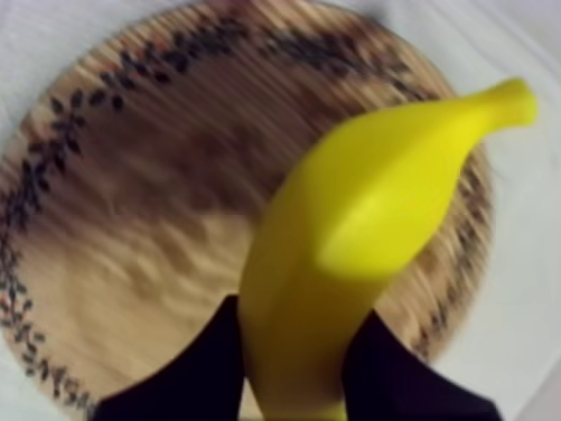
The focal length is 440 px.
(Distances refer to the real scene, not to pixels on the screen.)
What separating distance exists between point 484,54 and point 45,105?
229mm

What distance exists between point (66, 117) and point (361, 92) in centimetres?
13.9

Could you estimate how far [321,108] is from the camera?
20.6 cm

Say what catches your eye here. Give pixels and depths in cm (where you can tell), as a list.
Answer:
- banana [371, 235]
- board [124, 202]: 20.1 cm

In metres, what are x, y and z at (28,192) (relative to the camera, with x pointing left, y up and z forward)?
(0.120, 0.009, 0.182)

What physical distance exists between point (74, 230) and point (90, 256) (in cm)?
1.7

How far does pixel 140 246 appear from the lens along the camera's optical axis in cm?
21.3

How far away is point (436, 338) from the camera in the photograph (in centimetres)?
27.8

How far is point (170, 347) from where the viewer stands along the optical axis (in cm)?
23.8

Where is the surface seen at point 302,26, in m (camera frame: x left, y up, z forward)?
(-0.009, 0.083, 0.184)

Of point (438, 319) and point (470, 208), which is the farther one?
point (438, 319)

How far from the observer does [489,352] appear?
0.320 metres

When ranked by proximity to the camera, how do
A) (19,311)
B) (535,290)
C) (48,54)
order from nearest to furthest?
(48,54)
(19,311)
(535,290)

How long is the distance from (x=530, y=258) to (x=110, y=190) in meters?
0.288

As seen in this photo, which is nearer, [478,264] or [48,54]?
[48,54]

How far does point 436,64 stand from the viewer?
0.215 metres

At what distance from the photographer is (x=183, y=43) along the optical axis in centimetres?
17.7

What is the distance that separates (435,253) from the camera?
0.833 ft
